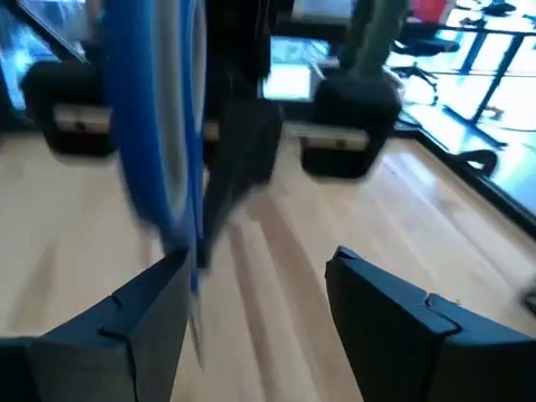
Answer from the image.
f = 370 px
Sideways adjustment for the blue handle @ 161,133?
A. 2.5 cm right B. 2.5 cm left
B.
